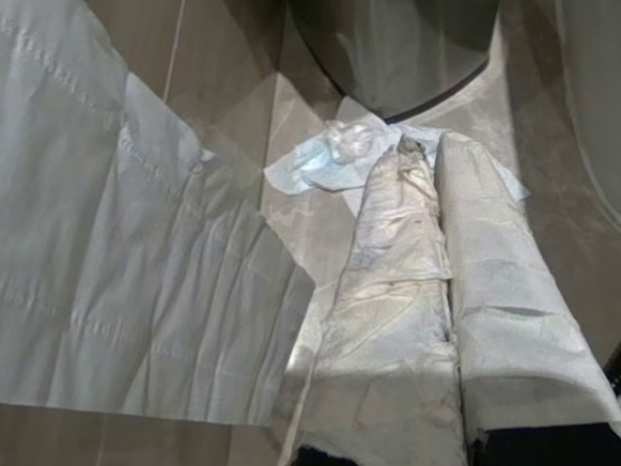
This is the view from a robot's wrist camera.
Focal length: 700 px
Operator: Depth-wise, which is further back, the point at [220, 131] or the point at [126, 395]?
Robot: the point at [220, 131]
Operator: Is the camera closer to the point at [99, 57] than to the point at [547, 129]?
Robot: yes
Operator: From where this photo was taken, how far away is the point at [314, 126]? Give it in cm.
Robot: 83.0 centimeters
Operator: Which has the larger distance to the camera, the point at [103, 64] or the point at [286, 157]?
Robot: the point at [286, 157]
